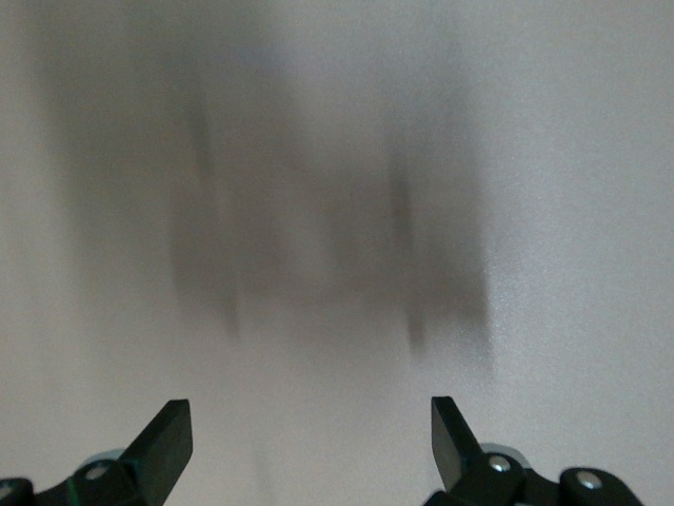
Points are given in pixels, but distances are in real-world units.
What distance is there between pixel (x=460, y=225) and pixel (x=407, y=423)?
3.8 inches
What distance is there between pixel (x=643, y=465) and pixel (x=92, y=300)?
11.1 inches
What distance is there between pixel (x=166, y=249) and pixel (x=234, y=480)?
5.1 inches
